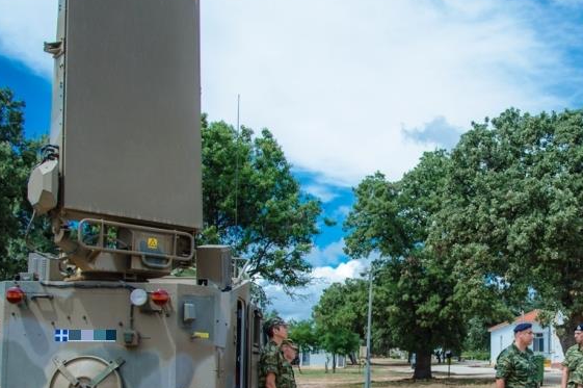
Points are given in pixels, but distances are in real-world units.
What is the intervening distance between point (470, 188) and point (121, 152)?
62.6 ft

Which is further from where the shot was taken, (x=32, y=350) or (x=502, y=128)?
(x=502, y=128)

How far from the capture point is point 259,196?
3384 cm

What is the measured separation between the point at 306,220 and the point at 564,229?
43.4 ft

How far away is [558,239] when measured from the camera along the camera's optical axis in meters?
22.9

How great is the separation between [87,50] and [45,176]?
1.23 meters

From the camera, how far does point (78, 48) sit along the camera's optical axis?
820cm

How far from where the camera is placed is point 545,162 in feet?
77.9

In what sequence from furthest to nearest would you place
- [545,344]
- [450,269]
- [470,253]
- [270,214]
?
[545,344] → [450,269] → [270,214] → [470,253]

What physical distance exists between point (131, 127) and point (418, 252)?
3513 centimetres

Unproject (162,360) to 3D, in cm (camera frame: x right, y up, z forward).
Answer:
(-115, -149, 801)

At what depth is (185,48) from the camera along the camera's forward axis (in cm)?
894

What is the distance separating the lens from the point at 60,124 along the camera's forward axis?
809 centimetres

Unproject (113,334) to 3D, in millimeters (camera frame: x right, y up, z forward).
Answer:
(-1590, -1265, 8078)

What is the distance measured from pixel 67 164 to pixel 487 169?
1945cm

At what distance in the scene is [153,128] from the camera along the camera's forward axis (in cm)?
857

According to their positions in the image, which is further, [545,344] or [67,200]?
[545,344]

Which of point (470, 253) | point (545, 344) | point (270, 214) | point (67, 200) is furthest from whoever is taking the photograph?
point (545, 344)

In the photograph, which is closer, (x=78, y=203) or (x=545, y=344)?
(x=78, y=203)

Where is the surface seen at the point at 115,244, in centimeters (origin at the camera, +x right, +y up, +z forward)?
(-160, -47, 829)

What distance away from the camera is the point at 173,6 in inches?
350

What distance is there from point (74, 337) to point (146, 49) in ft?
9.10

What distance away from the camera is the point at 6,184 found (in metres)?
27.1
